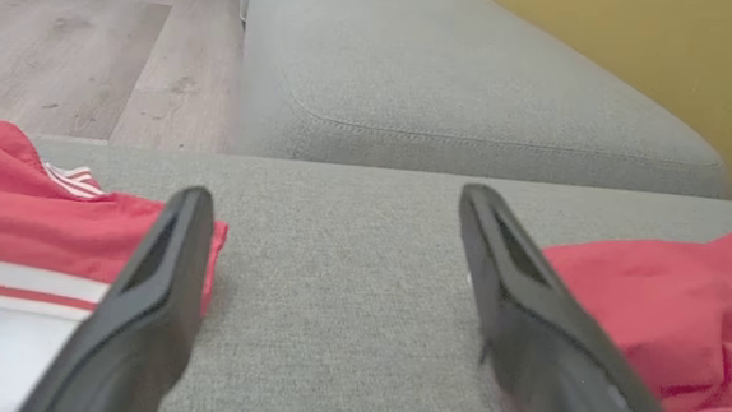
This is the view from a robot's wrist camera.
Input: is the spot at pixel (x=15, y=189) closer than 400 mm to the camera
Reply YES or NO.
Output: YES.
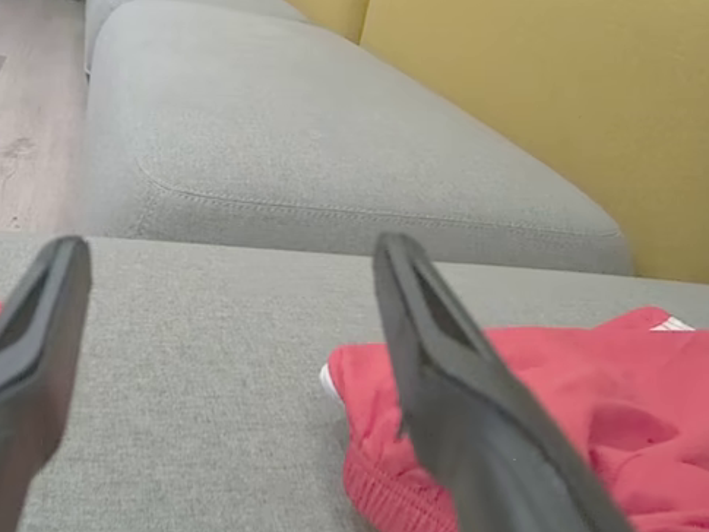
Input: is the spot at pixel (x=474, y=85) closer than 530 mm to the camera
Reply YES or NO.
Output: NO.
